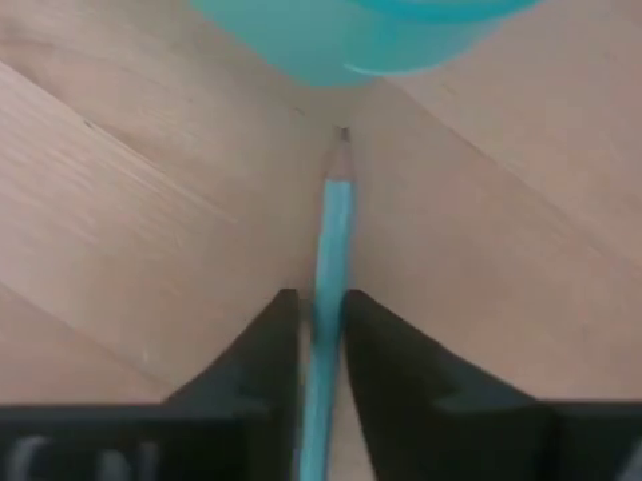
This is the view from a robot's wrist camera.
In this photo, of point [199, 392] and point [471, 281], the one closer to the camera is point [199, 392].
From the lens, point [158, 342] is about 10 centimeters away.
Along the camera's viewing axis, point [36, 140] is 9 centimeters out.
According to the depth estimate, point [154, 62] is 9 centimeters from the camera.
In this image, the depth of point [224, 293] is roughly 10 centimeters.
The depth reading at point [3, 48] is 8 centimeters.
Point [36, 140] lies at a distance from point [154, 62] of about 3 centimeters.
